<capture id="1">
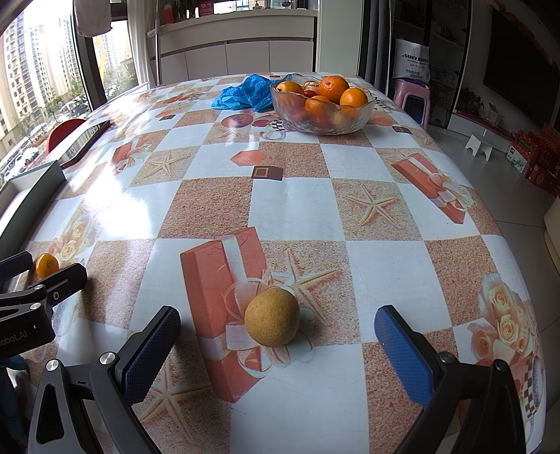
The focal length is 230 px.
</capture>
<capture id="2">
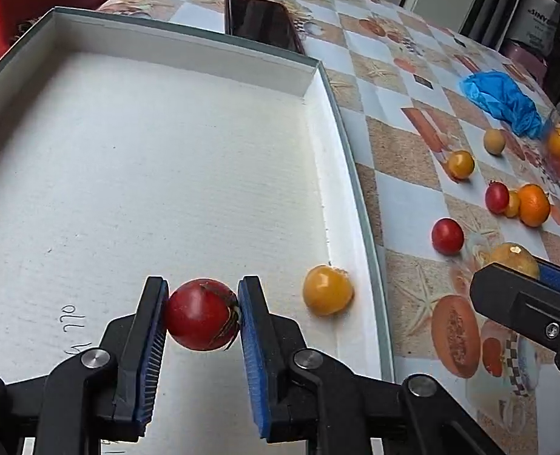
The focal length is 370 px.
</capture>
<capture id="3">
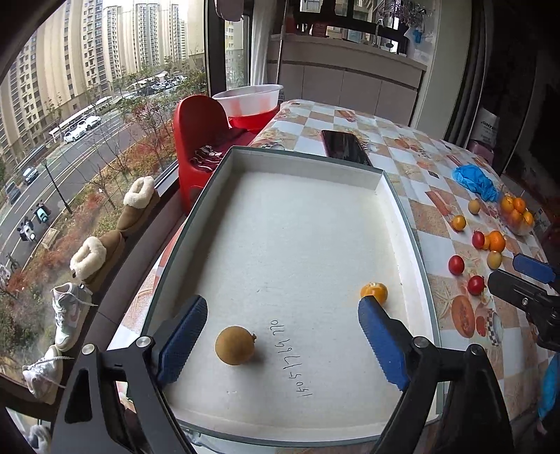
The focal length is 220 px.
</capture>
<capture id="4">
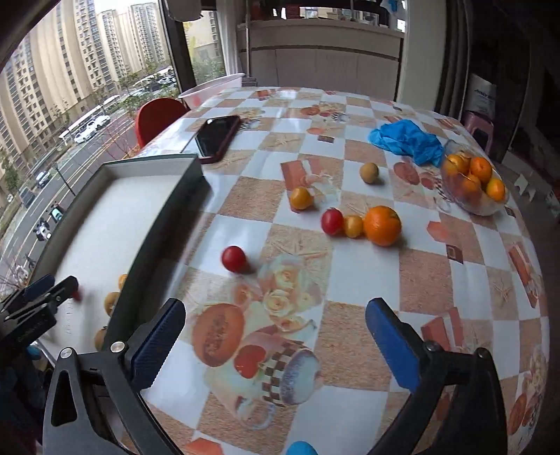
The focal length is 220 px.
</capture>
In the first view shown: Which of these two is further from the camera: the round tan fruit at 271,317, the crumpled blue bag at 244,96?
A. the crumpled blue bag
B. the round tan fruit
A
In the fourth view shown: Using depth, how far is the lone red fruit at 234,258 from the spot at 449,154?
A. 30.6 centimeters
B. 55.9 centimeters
A
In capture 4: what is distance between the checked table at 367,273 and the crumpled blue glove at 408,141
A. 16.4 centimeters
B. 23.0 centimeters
B
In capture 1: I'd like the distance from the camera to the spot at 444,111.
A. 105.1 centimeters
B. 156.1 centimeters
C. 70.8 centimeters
B
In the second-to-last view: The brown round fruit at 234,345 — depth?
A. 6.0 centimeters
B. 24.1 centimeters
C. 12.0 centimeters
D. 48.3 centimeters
C
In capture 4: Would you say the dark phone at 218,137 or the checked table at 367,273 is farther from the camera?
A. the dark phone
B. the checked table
A
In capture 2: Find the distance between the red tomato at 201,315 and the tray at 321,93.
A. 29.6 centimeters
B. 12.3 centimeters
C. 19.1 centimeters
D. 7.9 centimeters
C
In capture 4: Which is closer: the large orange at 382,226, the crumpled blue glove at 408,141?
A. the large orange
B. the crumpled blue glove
A
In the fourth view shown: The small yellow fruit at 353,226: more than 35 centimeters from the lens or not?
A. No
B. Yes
A
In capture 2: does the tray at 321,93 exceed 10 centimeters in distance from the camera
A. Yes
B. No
A
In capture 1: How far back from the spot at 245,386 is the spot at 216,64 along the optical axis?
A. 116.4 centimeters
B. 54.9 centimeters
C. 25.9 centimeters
A
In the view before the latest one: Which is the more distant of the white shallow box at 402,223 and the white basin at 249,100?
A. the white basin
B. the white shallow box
A
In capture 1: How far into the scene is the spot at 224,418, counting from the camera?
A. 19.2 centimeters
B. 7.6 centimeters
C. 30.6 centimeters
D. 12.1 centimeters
B
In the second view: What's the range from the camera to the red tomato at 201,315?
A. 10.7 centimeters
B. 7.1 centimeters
A
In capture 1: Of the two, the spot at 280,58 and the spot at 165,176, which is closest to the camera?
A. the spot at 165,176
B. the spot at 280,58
A
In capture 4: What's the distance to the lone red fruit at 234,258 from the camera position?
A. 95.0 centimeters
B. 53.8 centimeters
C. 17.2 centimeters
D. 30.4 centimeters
C
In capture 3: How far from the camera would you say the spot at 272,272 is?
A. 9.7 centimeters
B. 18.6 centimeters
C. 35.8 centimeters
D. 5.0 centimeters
B
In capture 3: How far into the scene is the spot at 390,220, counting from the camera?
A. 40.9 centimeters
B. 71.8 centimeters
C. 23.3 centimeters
C
